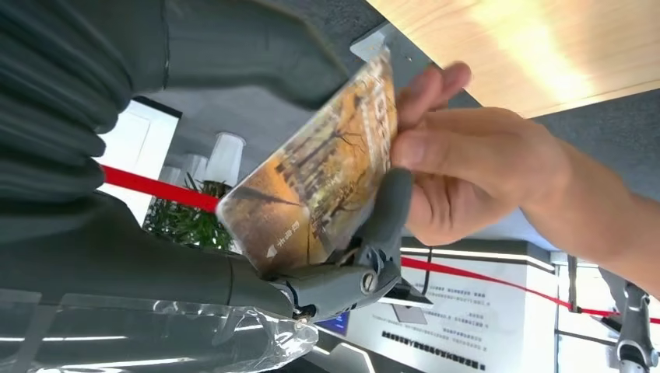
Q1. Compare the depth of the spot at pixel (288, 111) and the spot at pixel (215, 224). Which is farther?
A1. The spot at pixel (215, 224).

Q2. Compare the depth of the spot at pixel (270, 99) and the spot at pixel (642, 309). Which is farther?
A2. The spot at pixel (270, 99).

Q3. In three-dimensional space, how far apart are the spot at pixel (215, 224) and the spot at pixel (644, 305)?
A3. Around 9.1ft.

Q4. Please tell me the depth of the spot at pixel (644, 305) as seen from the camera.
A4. Around 4.6ft.

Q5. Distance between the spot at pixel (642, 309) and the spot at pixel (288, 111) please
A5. Around 7.2ft.

